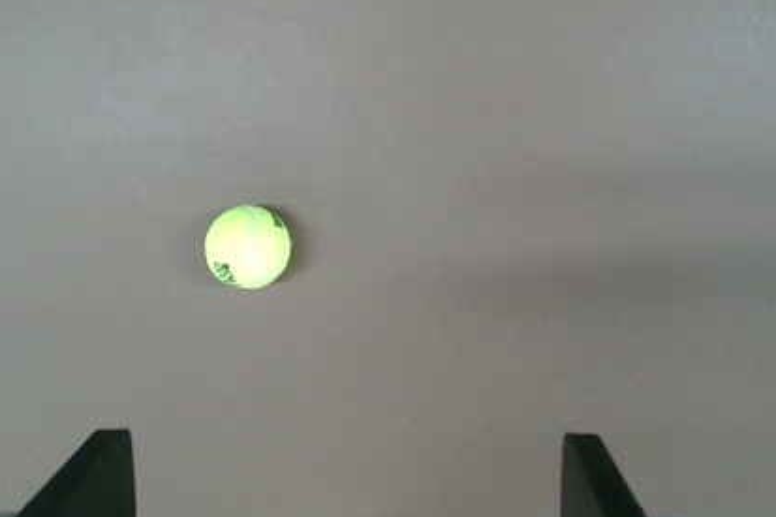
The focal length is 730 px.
Given the gripper's current pointing direction, how far ahead of the fingertips is the tennis ball at (247,247) (mm)? 414
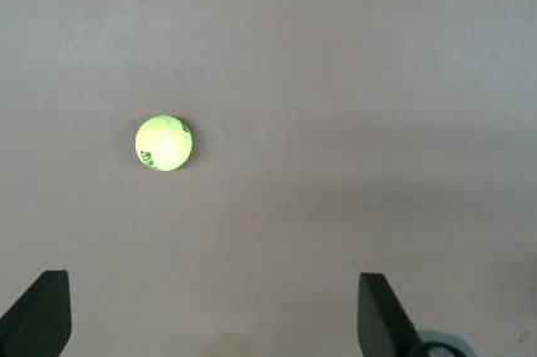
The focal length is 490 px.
Given the gripper's current pointing direction, how far ahead of the fingertips is the tennis ball at (162,136) (mm)? 425
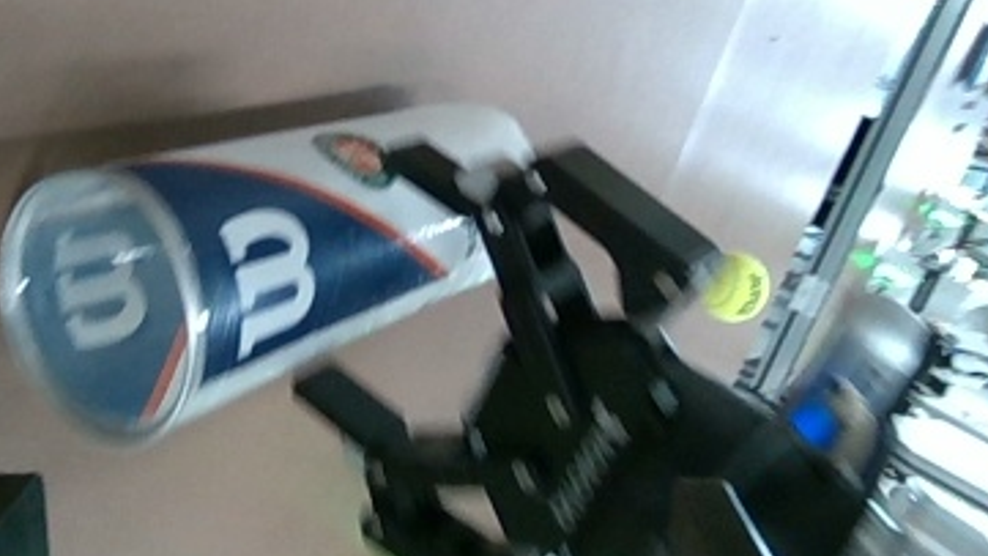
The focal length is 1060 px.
Given the gripper's current pointing direction, how far ahead of the fingertips is the can at (171,283) (mm)? 106
